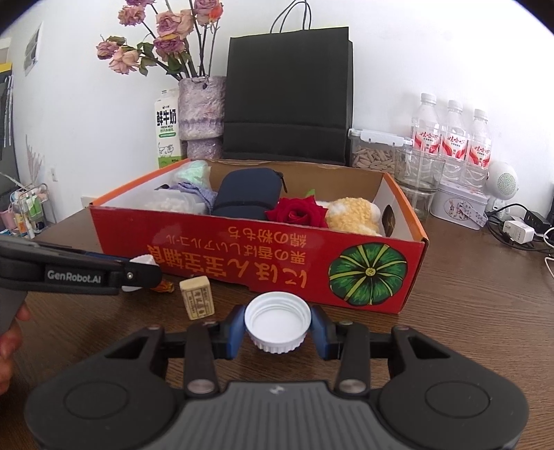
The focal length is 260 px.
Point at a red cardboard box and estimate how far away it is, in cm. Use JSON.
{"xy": [242, 256], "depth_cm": 20.5}
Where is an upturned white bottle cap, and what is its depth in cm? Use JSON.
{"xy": [277, 317], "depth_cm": 14.0}
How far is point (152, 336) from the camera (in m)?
0.079
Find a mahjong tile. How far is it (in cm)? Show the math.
Pixel: (197, 297)
Edge pixels: (183, 301), (212, 294)
Size in pixels = √((212 - 183)² + (301 - 294)²) = 30 px
Physical size ≈ 2.3 cm
Distance from the camera = focal length · physical size / size in pixels = 260 · 2.3 / 30 = 19.9 cm
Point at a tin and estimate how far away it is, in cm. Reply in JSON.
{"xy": [456, 207], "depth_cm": 37.6}
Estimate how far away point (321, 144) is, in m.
0.444
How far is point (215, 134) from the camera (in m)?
0.522
